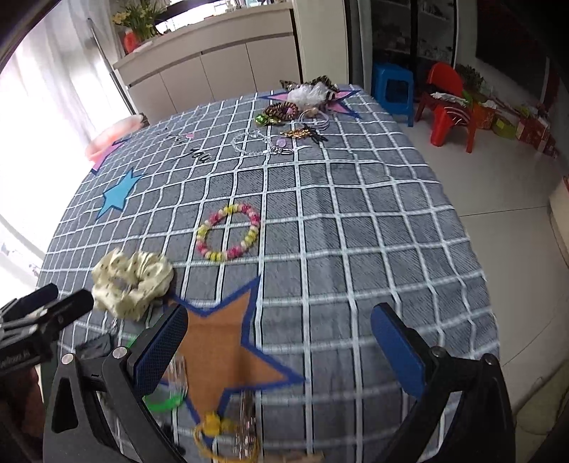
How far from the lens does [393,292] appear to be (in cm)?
16.8

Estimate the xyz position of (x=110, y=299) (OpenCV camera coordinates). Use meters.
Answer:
(-0.158, 0.053, 0.156)

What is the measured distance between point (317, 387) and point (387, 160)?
280mm

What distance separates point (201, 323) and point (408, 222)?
0.761ft

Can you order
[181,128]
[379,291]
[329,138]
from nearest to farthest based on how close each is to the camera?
[379,291], [329,138], [181,128]

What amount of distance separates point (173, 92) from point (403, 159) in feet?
4.85

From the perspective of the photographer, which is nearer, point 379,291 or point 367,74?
point 379,291

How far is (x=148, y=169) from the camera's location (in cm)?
33.6

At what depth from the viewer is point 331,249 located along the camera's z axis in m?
0.20

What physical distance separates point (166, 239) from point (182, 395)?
0.17 metres

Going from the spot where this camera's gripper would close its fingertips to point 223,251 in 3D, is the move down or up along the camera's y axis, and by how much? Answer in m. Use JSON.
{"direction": "up", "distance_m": 0.028}

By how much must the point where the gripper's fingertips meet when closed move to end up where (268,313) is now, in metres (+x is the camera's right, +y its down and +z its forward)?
(-0.010, 0.023, 0.048)

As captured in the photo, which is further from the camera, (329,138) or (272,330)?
(329,138)

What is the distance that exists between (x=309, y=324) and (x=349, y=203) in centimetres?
13.4

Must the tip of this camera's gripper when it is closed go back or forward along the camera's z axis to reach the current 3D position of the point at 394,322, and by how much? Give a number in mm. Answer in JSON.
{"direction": "back", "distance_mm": 48}

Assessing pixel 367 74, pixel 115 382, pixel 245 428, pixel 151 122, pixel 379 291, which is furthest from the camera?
pixel 151 122

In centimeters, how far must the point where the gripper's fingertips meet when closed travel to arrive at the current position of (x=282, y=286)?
6.0

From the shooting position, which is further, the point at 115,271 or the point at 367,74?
the point at 367,74

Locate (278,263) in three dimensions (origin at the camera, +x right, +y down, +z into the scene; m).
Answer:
(0.000, 0.019, 0.201)

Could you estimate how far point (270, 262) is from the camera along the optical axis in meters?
0.20

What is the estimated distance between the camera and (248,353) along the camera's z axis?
0.16m

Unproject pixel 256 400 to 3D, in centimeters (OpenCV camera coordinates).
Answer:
(-1.7, 12.3, 13.9)

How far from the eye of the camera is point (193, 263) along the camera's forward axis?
21.4cm

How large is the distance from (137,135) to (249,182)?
46.7cm

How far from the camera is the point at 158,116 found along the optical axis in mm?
1191

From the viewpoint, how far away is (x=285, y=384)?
0.472 ft

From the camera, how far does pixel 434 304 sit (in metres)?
0.15
